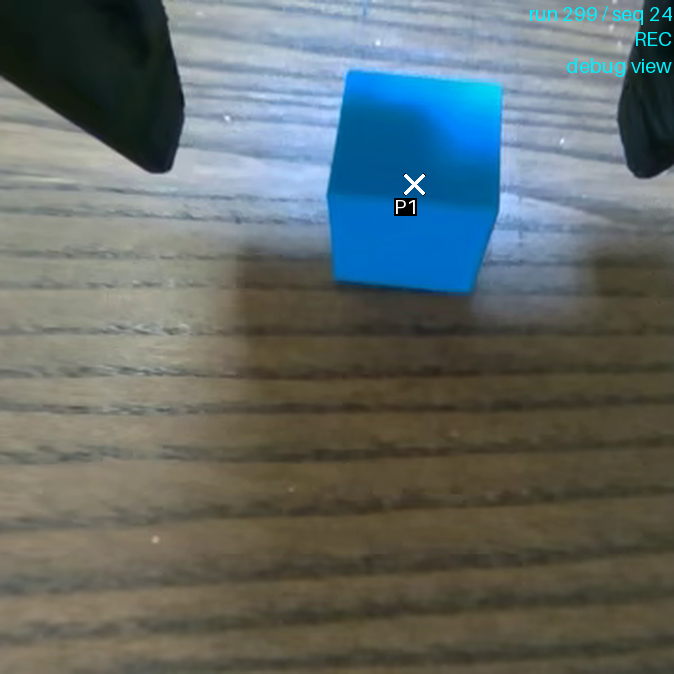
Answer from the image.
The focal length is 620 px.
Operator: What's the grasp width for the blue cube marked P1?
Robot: 1.0 in
